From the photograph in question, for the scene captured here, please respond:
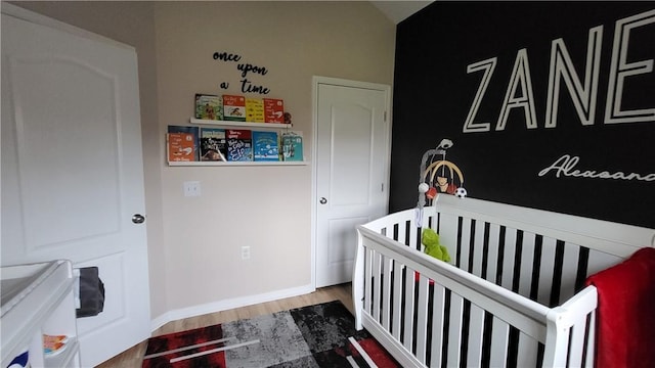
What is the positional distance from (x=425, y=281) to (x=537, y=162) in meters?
1.01

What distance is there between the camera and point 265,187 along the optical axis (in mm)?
2473

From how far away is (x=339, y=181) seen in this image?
9.11 ft

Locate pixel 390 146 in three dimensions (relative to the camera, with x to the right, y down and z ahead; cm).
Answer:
(64, -38, 297)

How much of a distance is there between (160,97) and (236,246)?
4.19 feet

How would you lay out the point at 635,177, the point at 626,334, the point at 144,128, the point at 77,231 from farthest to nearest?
the point at 144,128
the point at 77,231
the point at 635,177
the point at 626,334

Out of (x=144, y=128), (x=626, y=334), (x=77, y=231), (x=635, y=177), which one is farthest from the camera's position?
(x=144, y=128)

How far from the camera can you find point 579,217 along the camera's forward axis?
1.53m

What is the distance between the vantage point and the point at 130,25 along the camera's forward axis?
186 centimetres

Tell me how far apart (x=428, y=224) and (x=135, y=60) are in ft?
7.91

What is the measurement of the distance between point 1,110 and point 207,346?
1722mm

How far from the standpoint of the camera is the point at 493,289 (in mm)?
1118

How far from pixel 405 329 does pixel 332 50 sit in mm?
2282

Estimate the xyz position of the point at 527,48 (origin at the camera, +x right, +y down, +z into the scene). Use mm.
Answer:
(1211, -820, 1757)

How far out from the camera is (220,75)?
7.36ft

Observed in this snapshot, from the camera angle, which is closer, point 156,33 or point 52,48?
point 52,48

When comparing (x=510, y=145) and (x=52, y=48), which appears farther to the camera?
(x=510, y=145)

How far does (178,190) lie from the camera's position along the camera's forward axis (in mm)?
2191

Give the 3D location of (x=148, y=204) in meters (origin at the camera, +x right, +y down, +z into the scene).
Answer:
(-1.25, 0.15, 2.04)

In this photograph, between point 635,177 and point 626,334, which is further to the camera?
point 635,177

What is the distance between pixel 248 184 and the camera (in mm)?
2408

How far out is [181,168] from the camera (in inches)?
85.7

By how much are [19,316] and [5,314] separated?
0.14 feet
